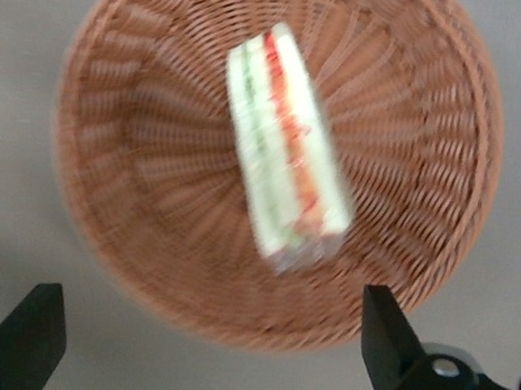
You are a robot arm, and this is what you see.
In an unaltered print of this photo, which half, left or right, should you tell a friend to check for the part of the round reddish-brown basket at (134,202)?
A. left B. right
A.
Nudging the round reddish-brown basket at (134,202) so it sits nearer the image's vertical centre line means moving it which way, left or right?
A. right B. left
A.
